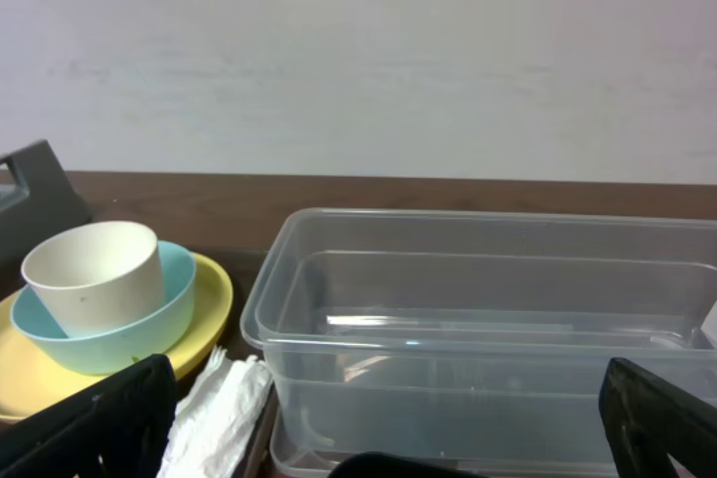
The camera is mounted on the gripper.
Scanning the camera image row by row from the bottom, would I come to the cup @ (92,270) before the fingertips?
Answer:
No.
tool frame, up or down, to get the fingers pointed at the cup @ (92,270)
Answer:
Down.
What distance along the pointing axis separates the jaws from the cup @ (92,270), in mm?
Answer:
Around 211 mm.
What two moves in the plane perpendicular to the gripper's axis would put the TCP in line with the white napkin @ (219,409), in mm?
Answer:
97 mm left / 127 mm down.
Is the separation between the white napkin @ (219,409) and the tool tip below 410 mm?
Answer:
Yes.
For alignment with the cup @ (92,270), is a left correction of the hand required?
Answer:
Yes.
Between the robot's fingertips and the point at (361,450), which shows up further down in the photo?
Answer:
The point at (361,450).
